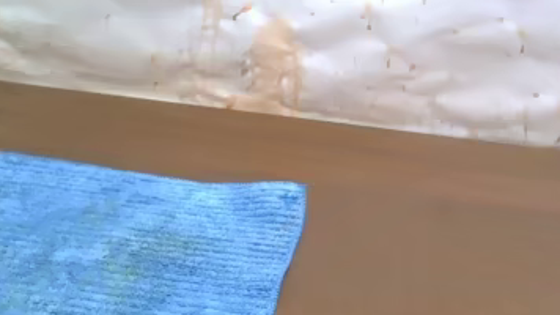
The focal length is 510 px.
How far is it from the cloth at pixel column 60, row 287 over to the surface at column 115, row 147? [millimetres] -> Approximately 210 millimetres
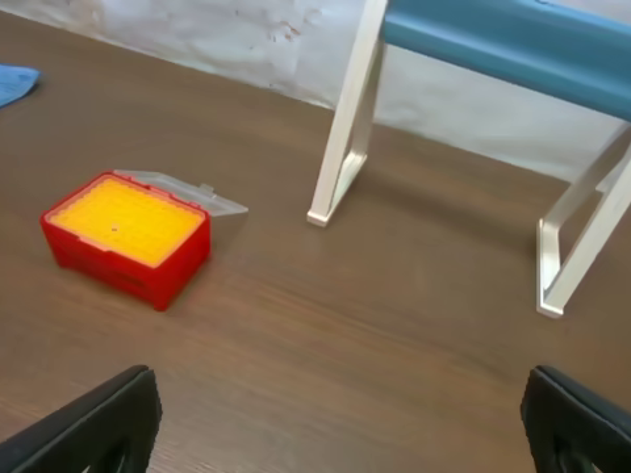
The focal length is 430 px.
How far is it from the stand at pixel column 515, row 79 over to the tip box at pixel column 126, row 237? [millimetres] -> Approximately 383 millimetres
